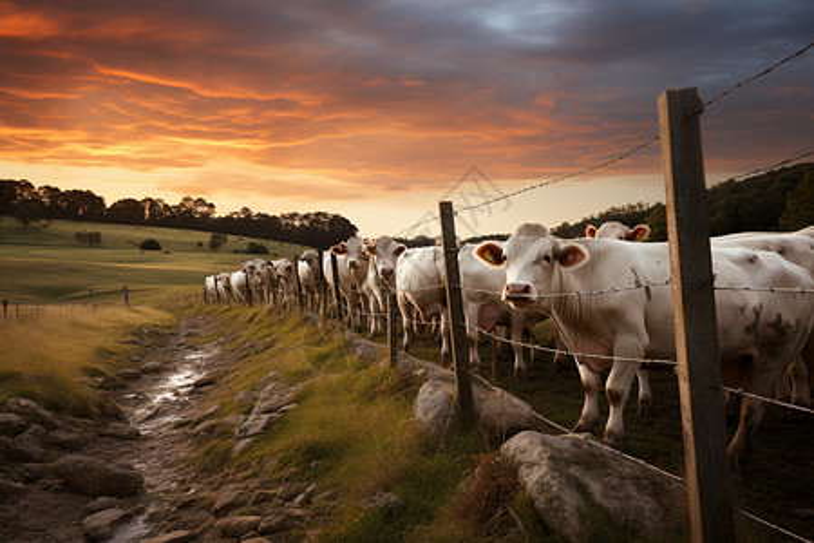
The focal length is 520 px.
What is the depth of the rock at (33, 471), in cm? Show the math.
Endpoints: (22, 471), (49, 471)
Physical size ≈ 32.9 cm
Apparent size = 49 - 22 = 27 px
Distance from the camera = focal length * physical size / apparent size = 520 * 32.9 / 27 = 633.6 cm
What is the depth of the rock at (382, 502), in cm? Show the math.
Endpoints: (365, 501), (404, 501)
Physical size ≈ 32.4 cm
Apparent size = 404 - 365 = 39 px
Distance from the camera = focal length * physical size / apparent size = 520 * 32.4 / 39 = 432.0 cm
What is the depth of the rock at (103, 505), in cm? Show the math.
Endpoints: (83, 510), (118, 501)
Physical size ≈ 40.3 cm
Apparent size = sqrt((118 - 83)^2 + (510 - 501)^2) = 36 px
Distance from the camera = focal length * physical size / apparent size = 520 * 40.3 / 36 = 582.1 cm
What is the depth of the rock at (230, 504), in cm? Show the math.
Endpoints: (211, 509), (244, 493)
Physical size ≈ 38.5 cm
Apparent size = sqrt((244 - 211)^2 + (509 - 493)^2) = 37 px
Distance from the camera = focal length * physical size / apparent size = 520 * 38.5 / 37 = 541.1 cm
